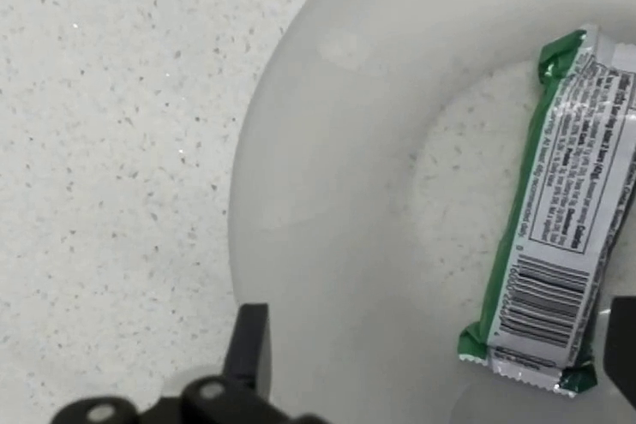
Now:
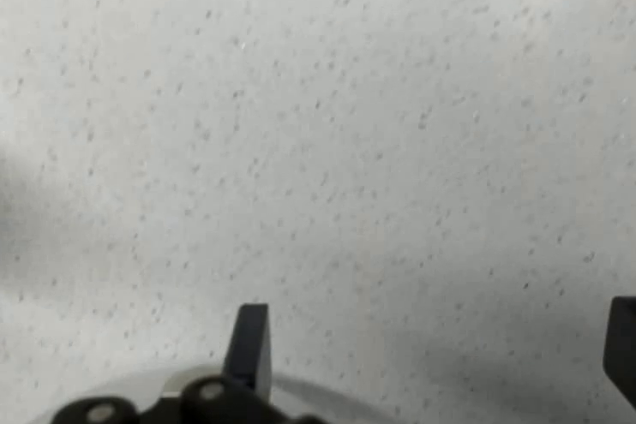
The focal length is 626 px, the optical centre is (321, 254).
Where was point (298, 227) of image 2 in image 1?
out of view
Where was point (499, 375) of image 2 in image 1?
out of view
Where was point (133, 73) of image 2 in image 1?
out of view
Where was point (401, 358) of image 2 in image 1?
out of view
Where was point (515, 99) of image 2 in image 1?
out of view
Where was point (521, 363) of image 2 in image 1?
out of view
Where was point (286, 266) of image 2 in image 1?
out of view
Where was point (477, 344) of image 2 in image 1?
out of view
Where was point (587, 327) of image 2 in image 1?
out of view
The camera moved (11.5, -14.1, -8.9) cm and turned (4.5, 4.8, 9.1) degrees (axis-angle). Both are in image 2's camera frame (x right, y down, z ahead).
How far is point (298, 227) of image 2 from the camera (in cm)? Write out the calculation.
Match in image 1: out of view, so can't triangulate
Estimated depth ~ 30.2 cm
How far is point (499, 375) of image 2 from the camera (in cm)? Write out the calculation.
Match in image 1: out of view, so can't triangulate
Estimated depth ~ 31.0 cm
